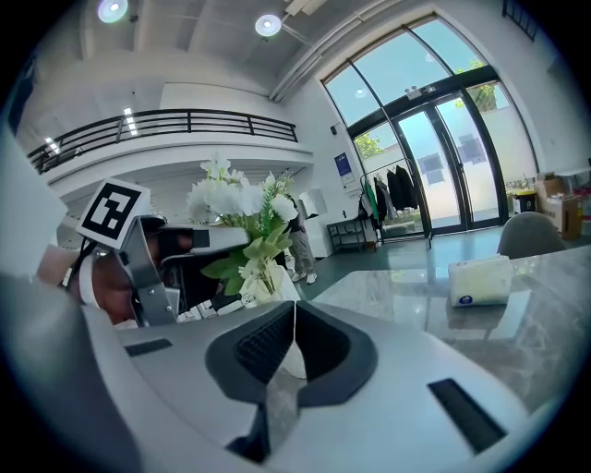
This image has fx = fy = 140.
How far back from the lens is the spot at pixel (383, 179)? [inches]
95.0 in
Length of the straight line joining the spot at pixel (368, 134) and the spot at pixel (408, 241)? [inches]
97.0 in
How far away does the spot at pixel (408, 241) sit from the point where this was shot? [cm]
239.5 cm
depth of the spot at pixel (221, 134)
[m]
1.987 m
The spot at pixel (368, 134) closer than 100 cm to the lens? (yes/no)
no
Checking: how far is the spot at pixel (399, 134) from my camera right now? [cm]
204.1 cm
